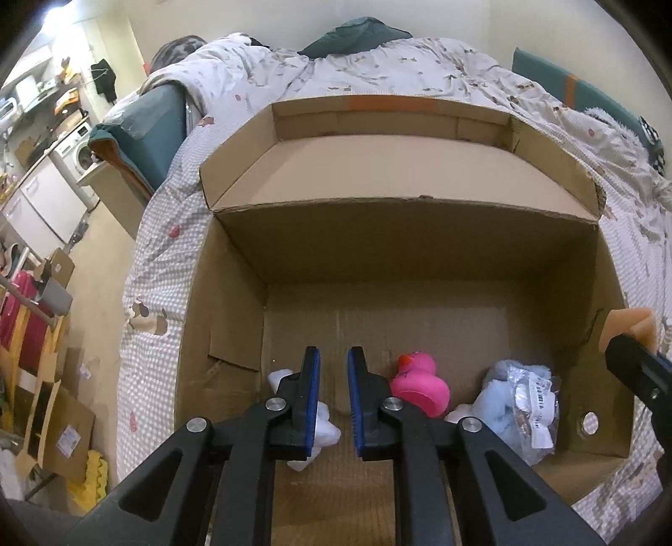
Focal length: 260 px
Could you estimate how far the spot at (x=538, y=157) is from the camera? Report lengths in mm. No need to be exact. 182 mm
The spot at (x=362, y=424) or the spot at (x=239, y=312): which one is farther away from the camera? the spot at (x=239, y=312)
Can you tell how far the spot at (x=378, y=285) is from the camera? Report lengths in mm. No need to be exact. 223 mm
Can you estimate how far the spot at (x=304, y=226) is from the spot at (x=232, y=259)? Report lengths in mm. No need to be exact. 55 mm
